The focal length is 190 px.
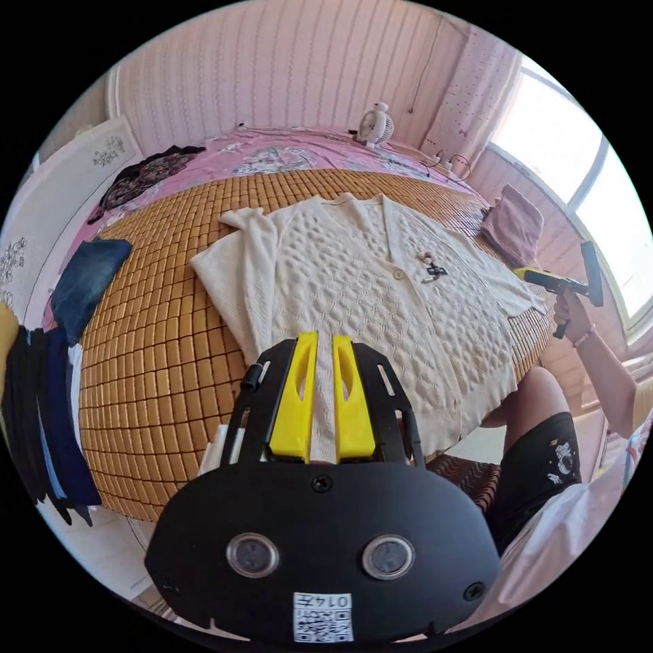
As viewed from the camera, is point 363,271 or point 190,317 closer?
point 190,317

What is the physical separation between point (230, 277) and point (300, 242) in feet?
0.433

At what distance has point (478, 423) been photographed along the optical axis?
226 millimetres

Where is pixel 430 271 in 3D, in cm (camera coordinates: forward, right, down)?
(32.6, 19.5, -12.0)

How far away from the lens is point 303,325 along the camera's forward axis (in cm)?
24.2

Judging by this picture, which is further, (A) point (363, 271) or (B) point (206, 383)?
(A) point (363, 271)

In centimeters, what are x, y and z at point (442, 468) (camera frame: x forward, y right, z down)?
(32.7, 26.1, 30.7)

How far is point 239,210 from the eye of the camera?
0.337 meters

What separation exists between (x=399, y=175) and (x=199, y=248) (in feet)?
2.448

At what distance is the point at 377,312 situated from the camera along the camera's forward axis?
265 millimetres

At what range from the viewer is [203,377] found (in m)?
0.205

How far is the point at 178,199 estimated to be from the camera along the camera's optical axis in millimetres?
362

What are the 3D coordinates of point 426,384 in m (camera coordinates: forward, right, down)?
(0.231, 0.130, 0.067)

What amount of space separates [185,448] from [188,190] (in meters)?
0.652

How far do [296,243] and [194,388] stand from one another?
270 mm

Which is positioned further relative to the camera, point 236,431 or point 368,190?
point 368,190

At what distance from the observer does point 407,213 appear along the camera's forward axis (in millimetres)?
410

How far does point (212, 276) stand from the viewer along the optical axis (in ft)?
0.836

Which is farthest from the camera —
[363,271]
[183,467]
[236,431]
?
[363,271]

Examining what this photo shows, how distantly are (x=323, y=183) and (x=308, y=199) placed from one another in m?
0.130

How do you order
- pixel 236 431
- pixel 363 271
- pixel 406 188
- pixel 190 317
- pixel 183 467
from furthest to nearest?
pixel 406 188 → pixel 363 271 → pixel 190 317 → pixel 183 467 → pixel 236 431

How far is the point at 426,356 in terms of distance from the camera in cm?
24.8

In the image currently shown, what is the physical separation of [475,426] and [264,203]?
59.3 centimetres
